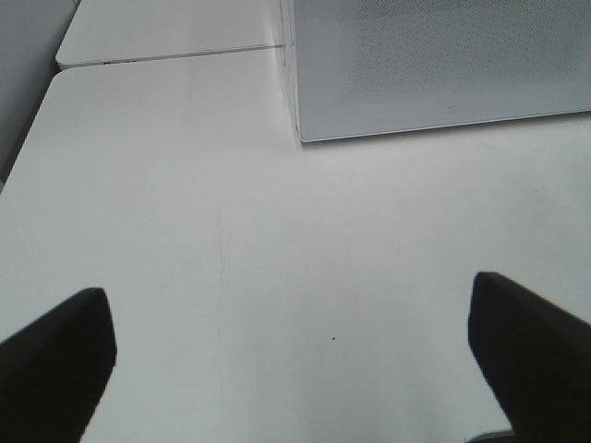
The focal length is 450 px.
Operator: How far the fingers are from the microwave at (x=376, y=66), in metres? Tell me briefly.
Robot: Close to 0.387 m.
